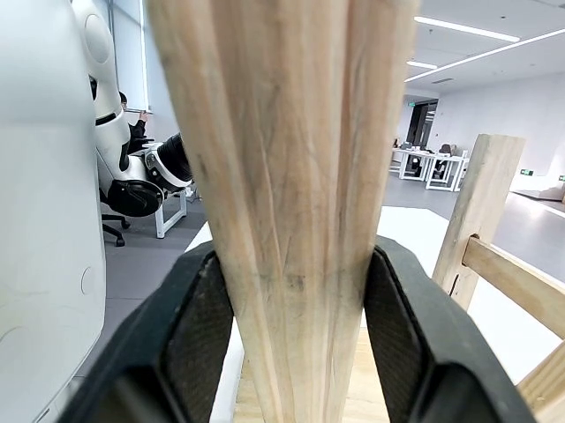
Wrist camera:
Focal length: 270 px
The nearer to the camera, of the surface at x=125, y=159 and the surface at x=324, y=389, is the surface at x=324, y=389.
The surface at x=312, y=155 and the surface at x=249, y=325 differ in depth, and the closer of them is the surface at x=312, y=155.
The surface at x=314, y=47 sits 5.3 centimeters from the camera.
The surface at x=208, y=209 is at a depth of 6.5 centimeters.
